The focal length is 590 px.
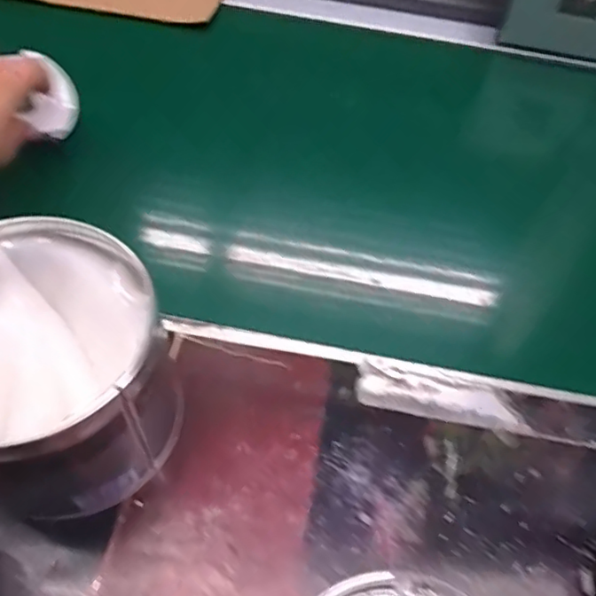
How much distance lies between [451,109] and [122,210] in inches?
15.59

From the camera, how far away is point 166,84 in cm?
65.9

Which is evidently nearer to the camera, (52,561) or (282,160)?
(52,561)

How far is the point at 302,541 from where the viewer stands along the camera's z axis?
1.033ft

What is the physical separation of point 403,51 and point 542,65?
14.3 cm

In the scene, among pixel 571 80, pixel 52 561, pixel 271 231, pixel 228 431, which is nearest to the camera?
pixel 52 561

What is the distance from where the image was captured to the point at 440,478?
0.34 m

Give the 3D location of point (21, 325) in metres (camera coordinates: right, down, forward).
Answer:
(-0.151, 0.016, 0.323)

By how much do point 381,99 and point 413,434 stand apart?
43.9 centimetres

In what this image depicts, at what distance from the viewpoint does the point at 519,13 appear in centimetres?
60.7

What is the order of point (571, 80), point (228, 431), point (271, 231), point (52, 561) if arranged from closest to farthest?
point (52, 561) < point (228, 431) < point (571, 80) < point (271, 231)

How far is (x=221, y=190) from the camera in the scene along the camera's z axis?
72.8 centimetres

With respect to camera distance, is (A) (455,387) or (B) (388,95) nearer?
(A) (455,387)

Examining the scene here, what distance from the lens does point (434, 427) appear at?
1.186ft

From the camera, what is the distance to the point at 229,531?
317mm

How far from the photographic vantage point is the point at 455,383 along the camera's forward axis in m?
0.38

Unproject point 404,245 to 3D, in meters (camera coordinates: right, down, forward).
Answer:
(0.136, -0.065, 0.757)

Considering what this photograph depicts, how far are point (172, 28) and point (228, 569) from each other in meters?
0.54

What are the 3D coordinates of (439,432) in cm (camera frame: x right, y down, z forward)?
(8.8, 8.4, 35.9)

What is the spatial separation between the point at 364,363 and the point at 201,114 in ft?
1.36

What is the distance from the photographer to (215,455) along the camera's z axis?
0.34 metres

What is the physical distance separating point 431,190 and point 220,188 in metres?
0.25

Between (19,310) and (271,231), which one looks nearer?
(19,310)
